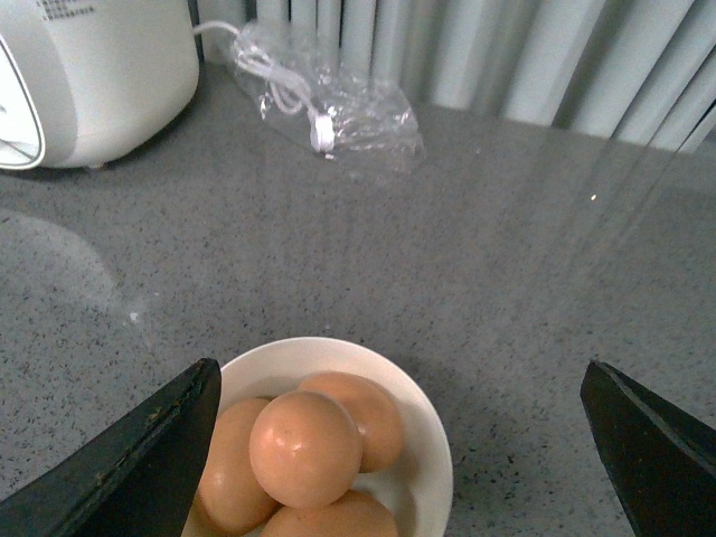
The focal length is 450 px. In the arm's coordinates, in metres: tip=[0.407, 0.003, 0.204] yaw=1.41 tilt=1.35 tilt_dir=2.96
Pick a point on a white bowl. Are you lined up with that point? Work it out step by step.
White bowl: at (414, 487)
Going straight down, the gripper lands at: (357, 532)
Error right in the image ≈ 0.027 m
Error up in the image ≈ 0.025 m
Image right, in the arm's axes = (cos(yaw), sin(yaw)) = (cos(1.41), sin(1.41)) = (0.160, 0.987)
Image up, in the arm's axes = (-sin(yaw), cos(yaw)) = (-0.987, 0.160)
Move = error right × image right + error up × image up = 0.027 × (0.160, 0.987) + 0.025 × (-0.987, 0.160) = (-0.020, 0.031) m
New position = tip + move = (0.407, 0.003) + (-0.020, 0.031) = (0.387, 0.034) m
Distance to move = √((-0.020)² + 0.031²) = 0.037 m
Lined up (within 0.02 m)? 0.037 ≥ 0.02, so no
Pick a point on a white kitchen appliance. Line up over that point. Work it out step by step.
White kitchen appliance: at (97, 73)
Going straight down, the gripper lands at: (357, 532)
Error right in the image ≈ -0.188 m
Error up in the image ≈ 0.261 m
Image right, in the arm's axes = (cos(yaw), sin(yaw)) = (cos(1.41), sin(1.41)) = (0.160, 0.987)
Image up, in the arm's axes = (-sin(yaw), cos(yaw)) = (-0.987, 0.160)
Move = error right × image right + error up × image up = -0.188 × (0.160, 0.987) + 0.261 × (-0.987, 0.160) = (-0.288, -0.144) m
New position = tip + move = (0.407, 0.003) + (-0.288, -0.144) = (0.119, -0.141) m
Distance to move = √((-0.288)² + (-0.144)²) = 0.322 m
Already lined up (within 0.02 m)? 0.322 ≥ 0.02, so no
